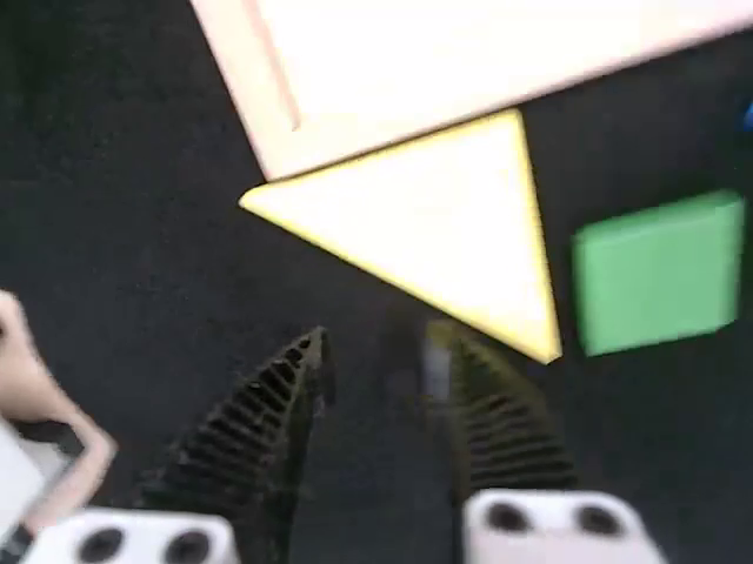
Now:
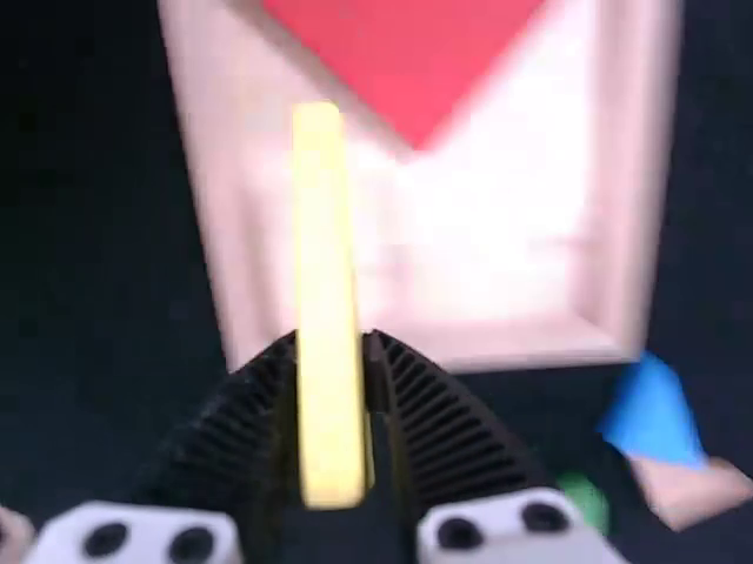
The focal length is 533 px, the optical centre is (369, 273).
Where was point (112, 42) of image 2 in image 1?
out of view
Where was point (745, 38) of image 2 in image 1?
out of view
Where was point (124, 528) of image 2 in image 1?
on the gripper
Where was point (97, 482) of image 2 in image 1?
[70, 232]
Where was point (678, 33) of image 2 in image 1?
out of view
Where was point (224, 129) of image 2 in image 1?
out of view
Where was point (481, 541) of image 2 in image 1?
on the gripper
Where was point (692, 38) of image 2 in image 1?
out of view
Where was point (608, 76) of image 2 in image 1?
out of view
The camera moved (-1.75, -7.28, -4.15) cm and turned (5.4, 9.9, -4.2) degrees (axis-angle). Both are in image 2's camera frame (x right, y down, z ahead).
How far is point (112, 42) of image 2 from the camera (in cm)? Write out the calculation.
In image 1: out of view, so can't triangulate
Depth ≈ 12.8 cm
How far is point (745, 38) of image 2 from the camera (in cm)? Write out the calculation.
In image 1: out of view, so can't triangulate
Depth ≈ 14.7 cm
